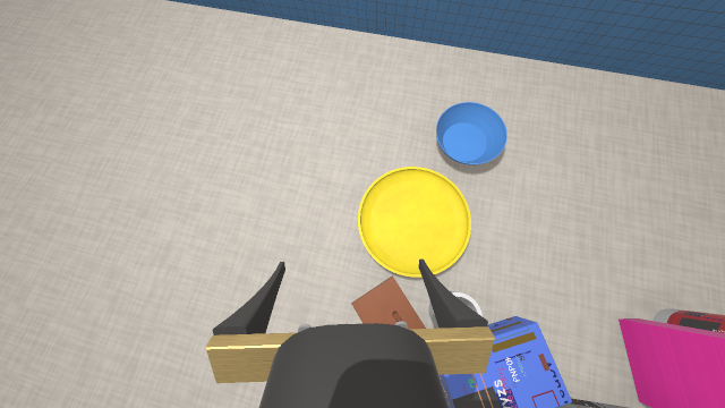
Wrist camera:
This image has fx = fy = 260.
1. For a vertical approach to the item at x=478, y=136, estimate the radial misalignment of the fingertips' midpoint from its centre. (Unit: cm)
23 cm
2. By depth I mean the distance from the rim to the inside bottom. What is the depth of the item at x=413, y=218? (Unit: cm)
1 cm
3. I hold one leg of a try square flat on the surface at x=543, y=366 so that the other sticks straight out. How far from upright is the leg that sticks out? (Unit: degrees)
0 degrees
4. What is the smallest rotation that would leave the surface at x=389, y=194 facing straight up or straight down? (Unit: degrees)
1 degree
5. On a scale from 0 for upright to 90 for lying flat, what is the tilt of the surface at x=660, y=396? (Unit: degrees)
0 degrees
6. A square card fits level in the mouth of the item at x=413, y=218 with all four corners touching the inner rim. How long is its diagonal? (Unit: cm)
14 cm
